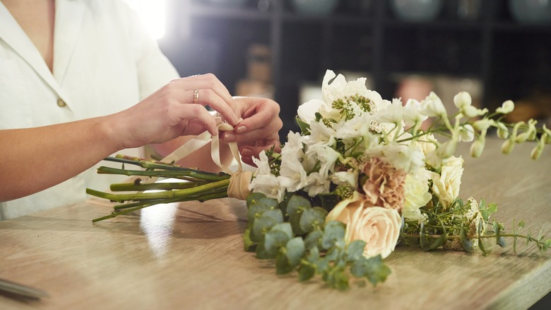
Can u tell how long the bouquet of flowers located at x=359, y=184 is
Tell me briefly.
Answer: around 49.7 centimeters
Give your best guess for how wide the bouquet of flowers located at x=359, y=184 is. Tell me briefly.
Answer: I'd say 22.4 centimeters.
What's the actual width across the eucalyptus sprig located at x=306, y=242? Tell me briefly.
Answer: I'd put it at 7.4 centimeters.
